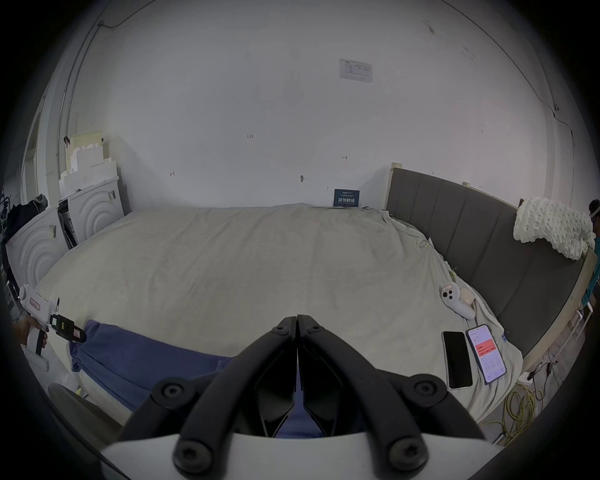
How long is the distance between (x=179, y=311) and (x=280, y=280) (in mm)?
286

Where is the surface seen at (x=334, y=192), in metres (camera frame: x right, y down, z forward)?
(0.229, -0.328, 1.167)

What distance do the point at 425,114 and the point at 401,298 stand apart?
1339 mm

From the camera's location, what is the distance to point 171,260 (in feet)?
1.725

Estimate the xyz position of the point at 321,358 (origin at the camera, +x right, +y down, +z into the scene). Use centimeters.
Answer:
(0.9, 5.2, 6.7)

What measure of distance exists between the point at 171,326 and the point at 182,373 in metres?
0.128

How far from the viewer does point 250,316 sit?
0.373 meters

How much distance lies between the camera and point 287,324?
0.310ft

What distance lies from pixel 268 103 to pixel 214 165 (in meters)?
0.547

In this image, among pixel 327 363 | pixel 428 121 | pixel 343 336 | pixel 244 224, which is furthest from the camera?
pixel 428 121

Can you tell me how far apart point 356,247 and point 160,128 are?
155.4 cm

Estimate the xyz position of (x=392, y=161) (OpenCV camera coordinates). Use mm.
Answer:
(639, -554, 1057)

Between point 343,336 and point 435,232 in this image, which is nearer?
point 343,336

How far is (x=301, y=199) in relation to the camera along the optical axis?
1.186 meters

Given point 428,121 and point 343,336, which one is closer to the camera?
point 343,336

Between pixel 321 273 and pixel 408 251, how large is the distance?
36.9 centimetres

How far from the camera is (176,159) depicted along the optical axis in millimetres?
1016

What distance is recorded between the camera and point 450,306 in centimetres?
35.4

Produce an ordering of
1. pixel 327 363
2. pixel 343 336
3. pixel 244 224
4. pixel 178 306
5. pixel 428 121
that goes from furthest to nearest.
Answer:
1. pixel 428 121
2. pixel 244 224
3. pixel 178 306
4. pixel 343 336
5. pixel 327 363

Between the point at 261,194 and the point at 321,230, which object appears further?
the point at 261,194

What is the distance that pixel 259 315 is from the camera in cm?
37.8

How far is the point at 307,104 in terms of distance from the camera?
2.954 feet

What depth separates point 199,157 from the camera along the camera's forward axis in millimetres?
1026
